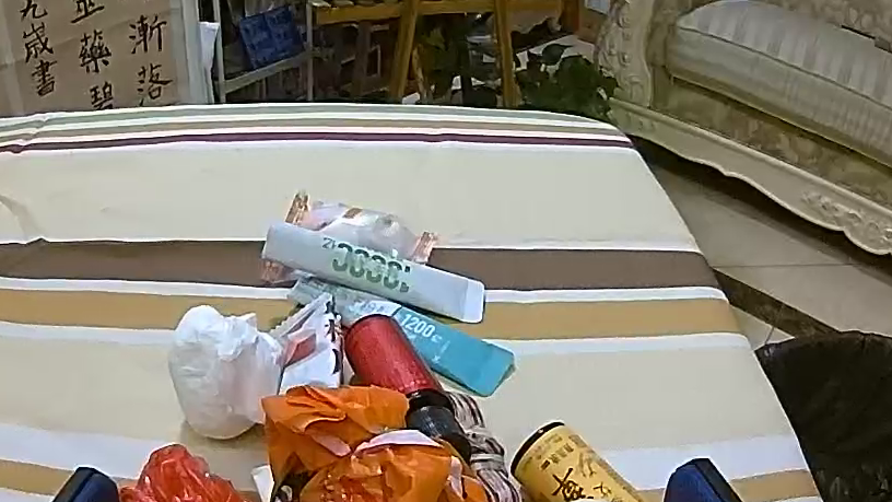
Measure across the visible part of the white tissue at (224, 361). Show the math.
True size ≈ 4.1 cm
Edges: (209, 436), (234, 317)
Apparent size = √((234 − 209)² + (436 − 317)²) = 122 px
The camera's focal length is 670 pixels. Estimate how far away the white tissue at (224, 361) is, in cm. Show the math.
Depth = focal length × true size ÷ apparent size = 670 × 4.1 ÷ 122 = 22.5 cm
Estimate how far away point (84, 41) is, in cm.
93.9
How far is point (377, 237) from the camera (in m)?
0.292
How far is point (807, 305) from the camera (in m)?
1.259
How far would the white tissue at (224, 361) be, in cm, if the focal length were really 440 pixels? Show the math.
Depth = focal length × true size ÷ apparent size = 440 × 4.1 ÷ 122 = 14.8 cm
